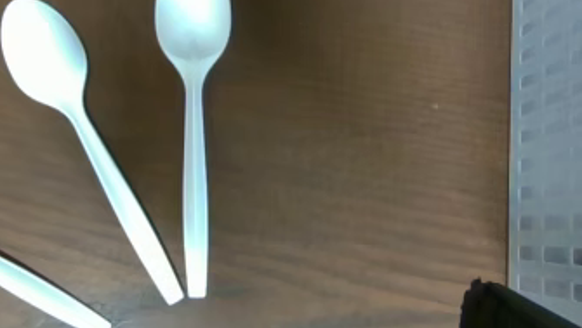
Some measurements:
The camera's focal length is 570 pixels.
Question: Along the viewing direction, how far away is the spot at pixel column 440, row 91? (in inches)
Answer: about 11.7 inches

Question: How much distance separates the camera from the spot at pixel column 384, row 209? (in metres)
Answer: about 0.285 metres

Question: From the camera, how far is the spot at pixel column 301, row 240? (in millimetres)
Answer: about 276 millimetres

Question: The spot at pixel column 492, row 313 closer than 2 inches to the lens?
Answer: no

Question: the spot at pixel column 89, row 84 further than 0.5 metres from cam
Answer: no

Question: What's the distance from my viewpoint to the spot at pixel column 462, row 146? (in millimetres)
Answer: about 297 millimetres

